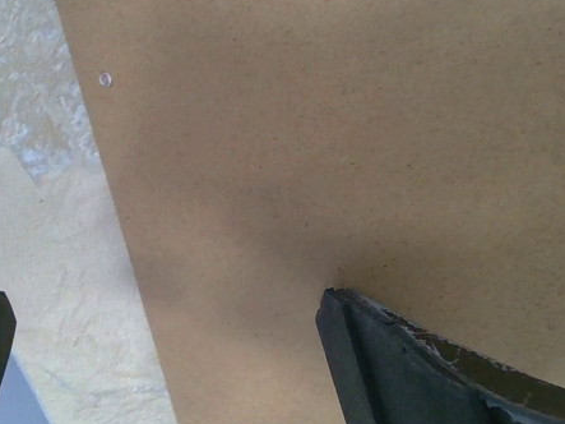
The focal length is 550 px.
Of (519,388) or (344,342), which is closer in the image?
(519,388)

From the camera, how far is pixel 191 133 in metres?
0.166

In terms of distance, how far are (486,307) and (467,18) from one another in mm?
72

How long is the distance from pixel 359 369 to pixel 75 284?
11.9cm

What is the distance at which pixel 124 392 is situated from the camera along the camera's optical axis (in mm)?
217

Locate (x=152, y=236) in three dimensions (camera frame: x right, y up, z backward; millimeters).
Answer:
(-45, -9, -186)

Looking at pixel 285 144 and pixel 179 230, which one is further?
pixel 179 230

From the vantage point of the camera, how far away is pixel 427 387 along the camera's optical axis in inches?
3.78

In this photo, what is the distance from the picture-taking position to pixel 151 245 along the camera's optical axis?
188 mm

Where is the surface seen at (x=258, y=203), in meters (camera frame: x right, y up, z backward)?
(-0.008, 0.003, -0.166)

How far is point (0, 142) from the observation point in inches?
7.27

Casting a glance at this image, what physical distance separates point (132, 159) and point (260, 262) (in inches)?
2.13

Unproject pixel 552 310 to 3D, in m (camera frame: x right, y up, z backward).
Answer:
(0.066, -0.024, -0.147)

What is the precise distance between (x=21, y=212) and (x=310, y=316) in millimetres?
113

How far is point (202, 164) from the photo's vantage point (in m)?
0.169

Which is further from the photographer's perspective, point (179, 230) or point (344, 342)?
point (179, 230)

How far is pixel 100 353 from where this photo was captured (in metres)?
0.212

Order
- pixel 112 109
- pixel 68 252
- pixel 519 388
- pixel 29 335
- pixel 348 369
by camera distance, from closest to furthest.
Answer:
pixel 519 388 → pixel 348 369 → pixel 112 109 → pixel 68 252 → pixel 29 335

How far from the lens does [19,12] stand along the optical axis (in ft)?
0.542

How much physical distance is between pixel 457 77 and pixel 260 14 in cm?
5.2

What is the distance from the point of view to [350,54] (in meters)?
0.139

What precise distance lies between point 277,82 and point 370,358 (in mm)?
74

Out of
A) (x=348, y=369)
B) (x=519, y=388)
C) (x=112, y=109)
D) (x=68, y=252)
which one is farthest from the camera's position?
(x=68, y=252)
